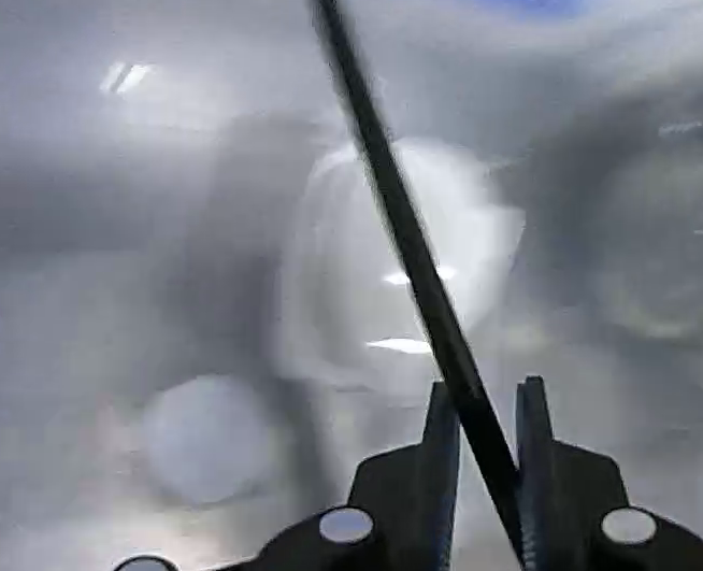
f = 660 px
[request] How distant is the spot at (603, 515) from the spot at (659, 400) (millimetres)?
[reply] 352 millimetres
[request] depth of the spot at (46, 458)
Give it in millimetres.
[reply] 223 millimetres
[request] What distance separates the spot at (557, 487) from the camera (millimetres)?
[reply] 86 millimetres
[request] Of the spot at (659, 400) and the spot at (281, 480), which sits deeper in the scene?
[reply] the spot at (659, 400)
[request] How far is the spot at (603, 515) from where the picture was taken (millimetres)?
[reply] 76 millimetres
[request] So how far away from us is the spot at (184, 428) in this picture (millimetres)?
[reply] 250 millimetres
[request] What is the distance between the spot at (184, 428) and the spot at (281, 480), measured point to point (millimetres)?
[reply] 45 millimetres
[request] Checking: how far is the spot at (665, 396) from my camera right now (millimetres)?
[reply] 387 millimetres
